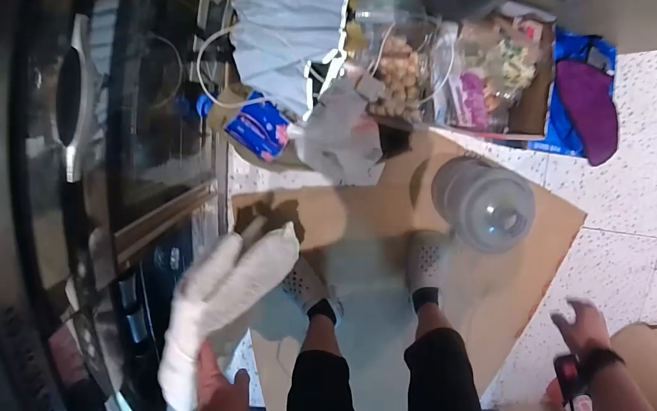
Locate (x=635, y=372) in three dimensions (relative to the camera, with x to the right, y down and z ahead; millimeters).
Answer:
(1044, 546, 948)

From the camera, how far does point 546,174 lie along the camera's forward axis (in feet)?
3.376

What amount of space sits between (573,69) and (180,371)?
0.952m

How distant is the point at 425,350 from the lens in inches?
30.53

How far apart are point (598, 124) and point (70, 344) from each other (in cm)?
114.1

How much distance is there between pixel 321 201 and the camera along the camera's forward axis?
1.090 metres

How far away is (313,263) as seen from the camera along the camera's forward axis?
1.138 m

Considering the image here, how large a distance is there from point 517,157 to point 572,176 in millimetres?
197

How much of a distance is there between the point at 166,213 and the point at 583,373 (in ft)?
2.383

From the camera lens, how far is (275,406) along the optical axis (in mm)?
1213

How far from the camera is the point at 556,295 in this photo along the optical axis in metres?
1.094

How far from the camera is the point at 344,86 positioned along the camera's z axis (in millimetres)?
785

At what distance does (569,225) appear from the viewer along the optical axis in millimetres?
1052

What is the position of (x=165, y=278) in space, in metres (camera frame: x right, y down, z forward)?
(-0.411, 0.165, 0.907)

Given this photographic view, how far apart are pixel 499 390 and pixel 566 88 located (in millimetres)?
1052

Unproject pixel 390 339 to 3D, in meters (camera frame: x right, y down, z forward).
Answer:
(0.188, 0.414, 1.158)

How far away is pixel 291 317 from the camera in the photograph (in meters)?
1.150

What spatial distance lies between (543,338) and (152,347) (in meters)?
1.190
